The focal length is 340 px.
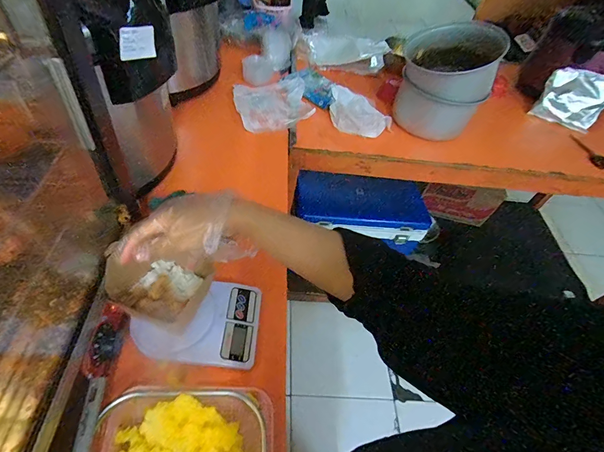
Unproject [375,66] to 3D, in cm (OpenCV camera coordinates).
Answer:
(25.7, -56.6, 122.3)

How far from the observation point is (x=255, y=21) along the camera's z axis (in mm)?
1170

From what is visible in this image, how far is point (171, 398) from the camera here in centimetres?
43.6

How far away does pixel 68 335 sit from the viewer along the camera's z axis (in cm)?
38.7

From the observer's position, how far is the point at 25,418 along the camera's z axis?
1.104 feet

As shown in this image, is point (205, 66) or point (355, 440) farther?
point (205, 66)

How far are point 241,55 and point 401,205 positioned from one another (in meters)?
0.678

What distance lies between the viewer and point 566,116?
3.736 feet

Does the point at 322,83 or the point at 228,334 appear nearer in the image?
the point at 228,334

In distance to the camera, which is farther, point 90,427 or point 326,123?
point 326,123

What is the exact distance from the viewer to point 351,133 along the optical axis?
91.0 cm

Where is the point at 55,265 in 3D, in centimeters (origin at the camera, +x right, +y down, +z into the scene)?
(-34.4, 5.5, 44.9)

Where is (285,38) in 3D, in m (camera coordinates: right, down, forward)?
(-0.057, -0.635, 1.147)

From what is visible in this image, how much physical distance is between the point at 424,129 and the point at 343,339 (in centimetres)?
69.6

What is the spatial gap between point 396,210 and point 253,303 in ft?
1.937

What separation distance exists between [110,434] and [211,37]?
0.975m

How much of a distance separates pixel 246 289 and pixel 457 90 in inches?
26.64

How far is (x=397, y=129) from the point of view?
0.969 m

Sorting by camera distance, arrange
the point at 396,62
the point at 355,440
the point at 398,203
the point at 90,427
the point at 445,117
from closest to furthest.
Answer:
the point at 90,427 → the point at 355,440 → the point at 445,117 → the point at 398,203 → the point at 396,62

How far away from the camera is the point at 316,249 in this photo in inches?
15.22

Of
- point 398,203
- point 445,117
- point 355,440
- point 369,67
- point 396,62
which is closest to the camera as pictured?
point 355,440

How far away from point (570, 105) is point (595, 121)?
87mm

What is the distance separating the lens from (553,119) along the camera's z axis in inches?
46.90
